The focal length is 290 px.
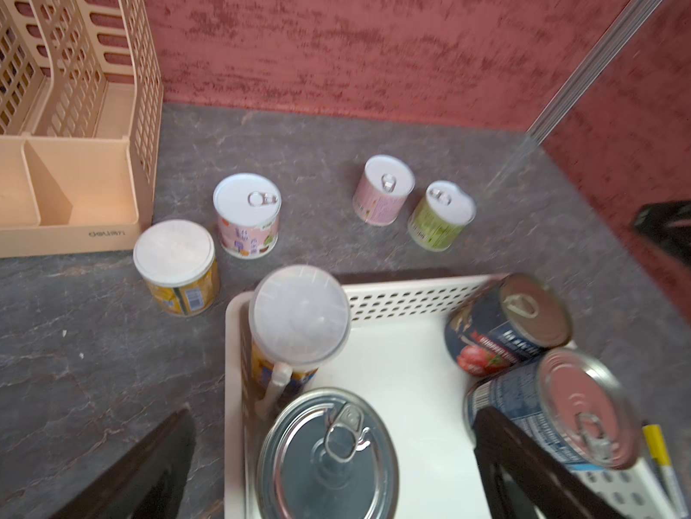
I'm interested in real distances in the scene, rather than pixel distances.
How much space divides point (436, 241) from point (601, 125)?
547mm

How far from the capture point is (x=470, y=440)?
313mm

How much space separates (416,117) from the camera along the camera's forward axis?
0.668m

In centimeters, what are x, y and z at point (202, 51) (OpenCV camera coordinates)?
(-23.3, -31.5, 45.9)

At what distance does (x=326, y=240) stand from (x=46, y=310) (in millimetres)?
305

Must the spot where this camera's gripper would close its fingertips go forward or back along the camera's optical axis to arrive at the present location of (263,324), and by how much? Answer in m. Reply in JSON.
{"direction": "forward", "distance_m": 0.078}

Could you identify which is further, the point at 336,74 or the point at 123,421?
the point at 336,74

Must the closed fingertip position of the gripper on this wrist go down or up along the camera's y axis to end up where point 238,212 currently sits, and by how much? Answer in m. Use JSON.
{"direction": "up", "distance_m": 0.099}

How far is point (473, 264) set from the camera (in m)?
0.456

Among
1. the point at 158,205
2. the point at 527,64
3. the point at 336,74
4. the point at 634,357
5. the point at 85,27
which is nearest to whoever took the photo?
the point at 158,205

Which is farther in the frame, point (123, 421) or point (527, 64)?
point (527, 64)

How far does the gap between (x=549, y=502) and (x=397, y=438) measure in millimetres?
259

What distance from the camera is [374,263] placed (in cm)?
40.8

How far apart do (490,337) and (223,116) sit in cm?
50.4

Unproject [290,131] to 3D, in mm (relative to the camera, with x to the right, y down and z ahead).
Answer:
(-100, -214, 515)

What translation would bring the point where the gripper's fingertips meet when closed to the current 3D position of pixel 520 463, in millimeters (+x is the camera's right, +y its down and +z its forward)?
(47, -2, -21)

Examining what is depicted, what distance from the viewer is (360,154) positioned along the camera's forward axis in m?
0.530

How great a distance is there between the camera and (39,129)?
0.906 ft

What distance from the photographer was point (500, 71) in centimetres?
63.1

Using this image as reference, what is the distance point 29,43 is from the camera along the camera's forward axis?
387mm

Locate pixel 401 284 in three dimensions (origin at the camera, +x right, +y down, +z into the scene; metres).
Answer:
(0.055, 0.023, 0.295)

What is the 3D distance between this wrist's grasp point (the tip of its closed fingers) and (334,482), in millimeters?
108

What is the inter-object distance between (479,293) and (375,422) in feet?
0.715

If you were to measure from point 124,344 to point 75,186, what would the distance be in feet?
0.579

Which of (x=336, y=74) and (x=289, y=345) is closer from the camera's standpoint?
(x=289, y=345)

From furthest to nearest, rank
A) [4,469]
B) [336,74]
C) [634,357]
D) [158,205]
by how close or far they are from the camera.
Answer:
1. [336,74]
2. [634,357]
3. [158,205]
4. [4,469]

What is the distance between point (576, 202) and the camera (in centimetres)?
62.9
